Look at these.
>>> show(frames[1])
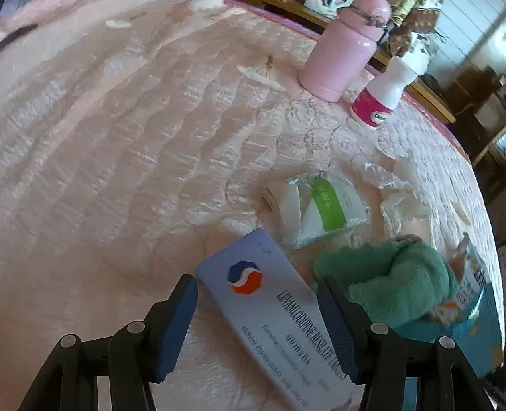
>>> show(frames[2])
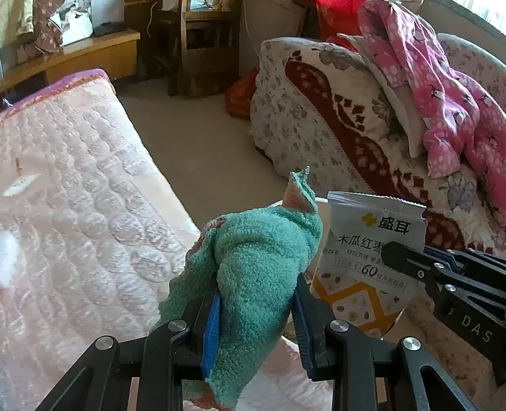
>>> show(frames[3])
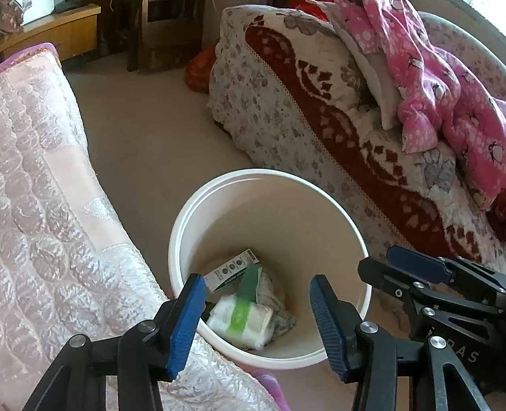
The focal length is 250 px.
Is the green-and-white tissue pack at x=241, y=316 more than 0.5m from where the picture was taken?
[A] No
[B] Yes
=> A
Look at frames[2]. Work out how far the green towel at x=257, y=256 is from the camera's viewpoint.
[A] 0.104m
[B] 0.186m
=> A
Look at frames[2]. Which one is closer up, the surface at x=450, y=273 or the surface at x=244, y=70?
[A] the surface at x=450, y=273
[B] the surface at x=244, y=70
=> A
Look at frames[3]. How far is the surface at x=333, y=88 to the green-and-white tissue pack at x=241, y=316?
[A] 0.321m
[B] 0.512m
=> B
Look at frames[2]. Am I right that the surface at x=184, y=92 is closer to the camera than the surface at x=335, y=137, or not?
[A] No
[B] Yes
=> A
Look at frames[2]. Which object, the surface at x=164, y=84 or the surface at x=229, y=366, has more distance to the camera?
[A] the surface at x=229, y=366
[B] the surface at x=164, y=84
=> B
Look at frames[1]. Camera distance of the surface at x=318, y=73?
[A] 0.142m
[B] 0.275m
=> B
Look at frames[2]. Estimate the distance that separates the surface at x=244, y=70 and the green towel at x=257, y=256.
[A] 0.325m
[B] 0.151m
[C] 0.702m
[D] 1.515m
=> D
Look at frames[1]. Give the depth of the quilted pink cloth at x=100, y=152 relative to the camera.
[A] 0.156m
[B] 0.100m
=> A
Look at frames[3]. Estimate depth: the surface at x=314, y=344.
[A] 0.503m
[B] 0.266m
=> B
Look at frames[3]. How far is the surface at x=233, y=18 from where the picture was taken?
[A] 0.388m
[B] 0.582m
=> B
